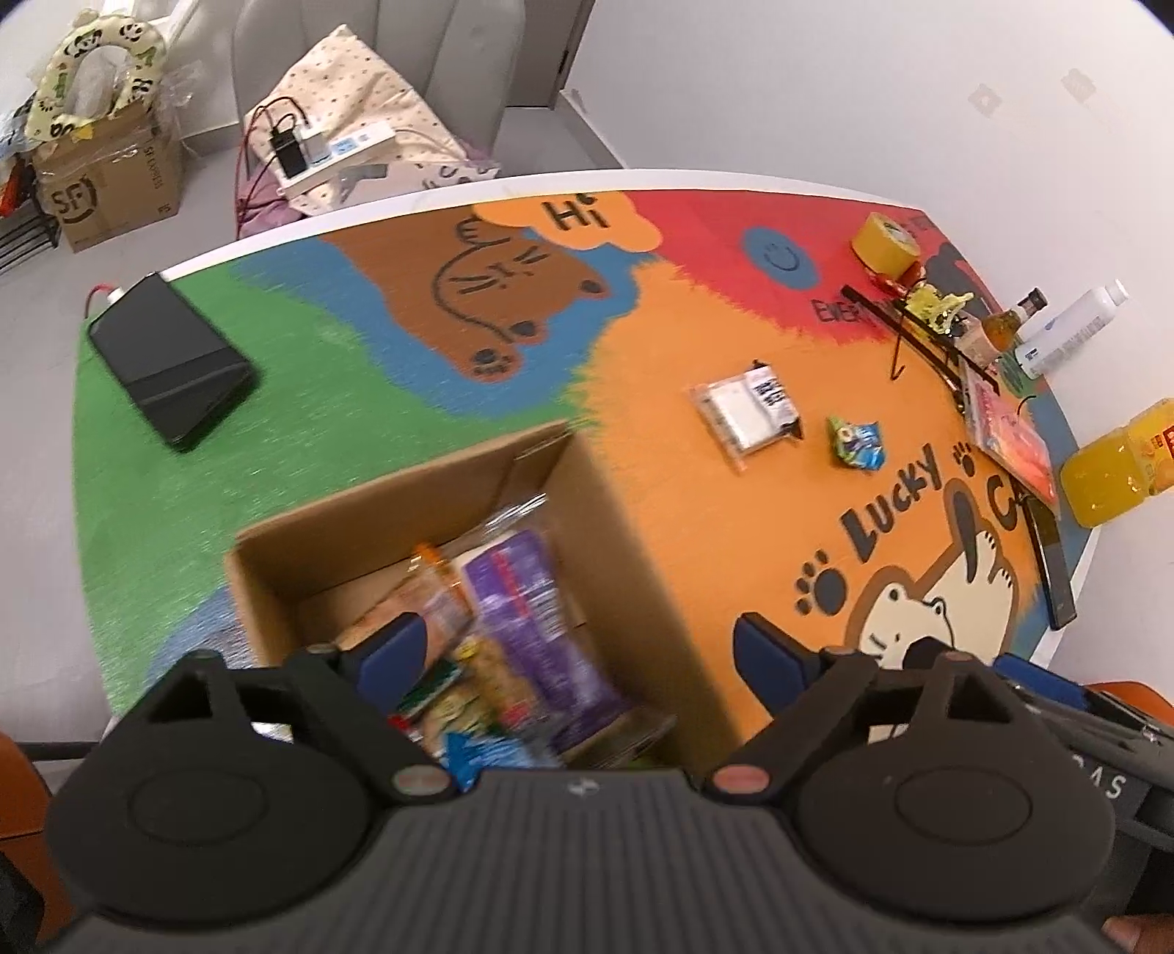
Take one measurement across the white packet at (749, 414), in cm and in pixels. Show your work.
Real size ~ 5.5 cm
Opposite edges: (730, 377), (766, 446)
Size in the image = sqrt((766 - 730)**2 + (446 - 377)**2) = 78 px
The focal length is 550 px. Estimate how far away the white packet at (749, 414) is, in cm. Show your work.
Depth = focal length * real size / size in the image = 550 * 5.5 / 78 = 38.8 cm
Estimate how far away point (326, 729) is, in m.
0.070
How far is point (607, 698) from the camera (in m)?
0.230
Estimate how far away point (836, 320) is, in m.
0.479
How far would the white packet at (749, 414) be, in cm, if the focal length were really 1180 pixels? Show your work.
Depth = focal length * real size / size in the image = 1180 * 5.5 / 78 = 83.2 cm
